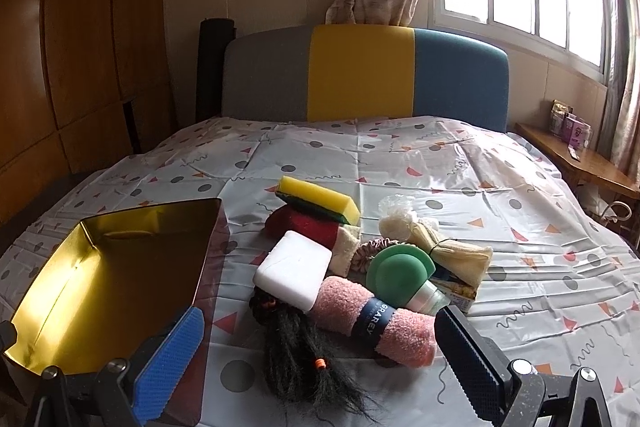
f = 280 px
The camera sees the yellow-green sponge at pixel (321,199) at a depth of 34cm.
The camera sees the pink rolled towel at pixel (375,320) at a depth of 22cm.
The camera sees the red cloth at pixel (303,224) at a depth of 33cm.
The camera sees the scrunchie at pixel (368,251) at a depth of 31cm.
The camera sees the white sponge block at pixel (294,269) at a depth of 25cm.
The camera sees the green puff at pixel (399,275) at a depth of 26cm.
